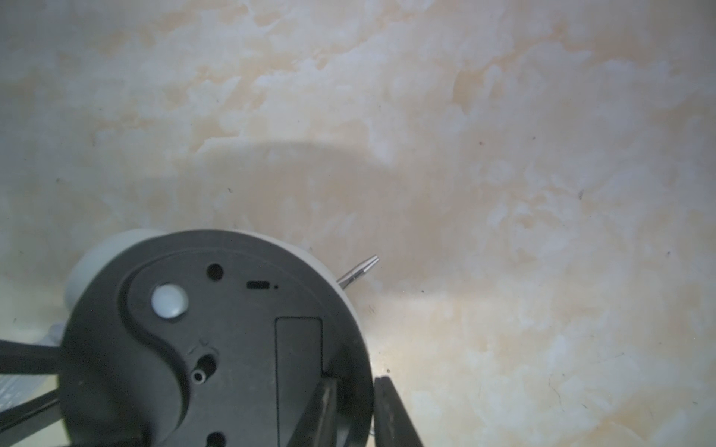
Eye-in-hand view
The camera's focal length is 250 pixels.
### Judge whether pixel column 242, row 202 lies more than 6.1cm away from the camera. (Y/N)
Y.

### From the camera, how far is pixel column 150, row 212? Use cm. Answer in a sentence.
I'd say 14.1cm.

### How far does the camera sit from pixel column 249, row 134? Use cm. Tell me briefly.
13.4cm from the camera.

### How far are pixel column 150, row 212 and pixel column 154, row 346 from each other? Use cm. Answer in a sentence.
The distance is about 8.5cm.

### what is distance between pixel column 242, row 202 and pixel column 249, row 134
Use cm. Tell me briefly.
Close to 3.4cm.

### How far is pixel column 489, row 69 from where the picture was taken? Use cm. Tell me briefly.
About 12.7cm.

